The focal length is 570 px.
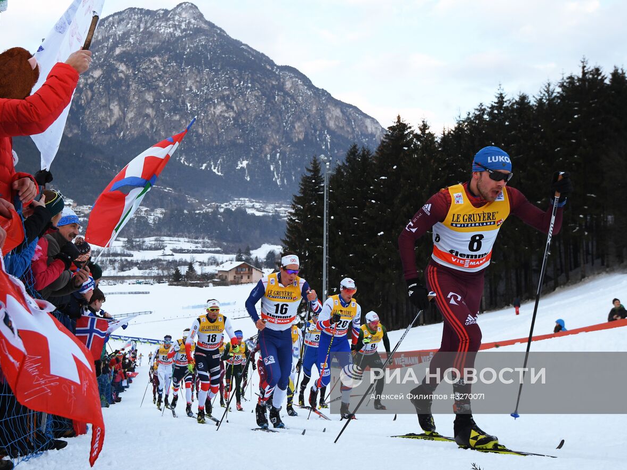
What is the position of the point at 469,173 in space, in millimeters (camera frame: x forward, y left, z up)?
(34543, -9643, 3759)

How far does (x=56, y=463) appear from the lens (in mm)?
4261

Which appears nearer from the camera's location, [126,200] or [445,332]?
[445,332]

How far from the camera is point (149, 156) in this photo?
27.3 ft

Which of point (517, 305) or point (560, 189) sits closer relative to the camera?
point (560, 189)

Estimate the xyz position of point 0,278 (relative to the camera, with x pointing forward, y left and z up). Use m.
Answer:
(2.22, 1.21, -0.17)

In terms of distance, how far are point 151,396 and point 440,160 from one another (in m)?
21.8

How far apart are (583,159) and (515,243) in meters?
6.49

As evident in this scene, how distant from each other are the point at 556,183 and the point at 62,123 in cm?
479

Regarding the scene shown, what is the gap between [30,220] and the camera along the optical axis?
11.5 feet

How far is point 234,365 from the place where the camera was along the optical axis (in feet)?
49.3

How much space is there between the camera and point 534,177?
3365cm

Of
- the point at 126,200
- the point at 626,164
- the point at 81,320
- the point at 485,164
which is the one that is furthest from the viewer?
the point at 626,164

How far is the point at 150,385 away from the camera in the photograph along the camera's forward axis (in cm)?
3134

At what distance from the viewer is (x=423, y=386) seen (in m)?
5.10

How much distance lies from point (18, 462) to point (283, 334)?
467 centimetres

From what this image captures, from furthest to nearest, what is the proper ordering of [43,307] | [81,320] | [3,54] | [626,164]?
[626,164], [81,320], [3,54], [43,307]

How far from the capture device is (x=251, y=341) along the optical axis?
15.1 m

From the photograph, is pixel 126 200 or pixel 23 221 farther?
pixel 126 200

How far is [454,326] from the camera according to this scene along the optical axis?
469 centimetres

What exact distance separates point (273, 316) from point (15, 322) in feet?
21.1

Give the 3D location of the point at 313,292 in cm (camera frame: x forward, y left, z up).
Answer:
(929, -1, -95)

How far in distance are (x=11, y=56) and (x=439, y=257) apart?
11.5 ft
